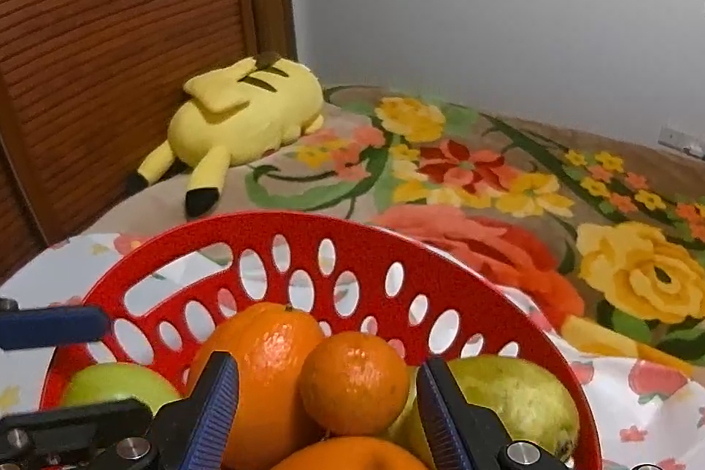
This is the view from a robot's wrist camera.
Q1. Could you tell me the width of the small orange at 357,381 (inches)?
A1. approximately 1.8 inches

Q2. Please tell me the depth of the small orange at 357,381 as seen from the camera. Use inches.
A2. approximately 6.8 inches

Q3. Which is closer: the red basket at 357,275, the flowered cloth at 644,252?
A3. the red basket

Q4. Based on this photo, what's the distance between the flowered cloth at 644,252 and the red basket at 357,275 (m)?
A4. approximately 0.762 metres

